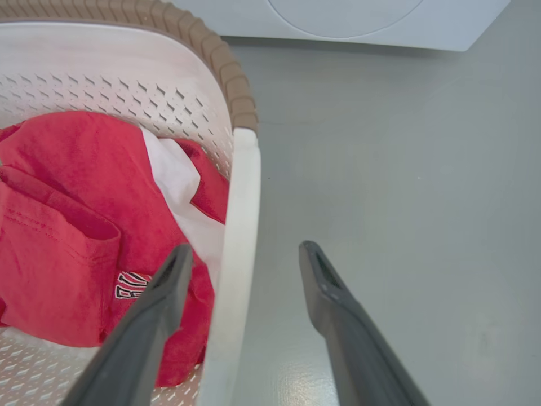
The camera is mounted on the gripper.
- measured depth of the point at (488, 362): 9 in
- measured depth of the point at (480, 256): 9 in
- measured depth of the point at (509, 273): 9 in
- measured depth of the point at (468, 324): 9 in
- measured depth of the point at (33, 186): 7 in
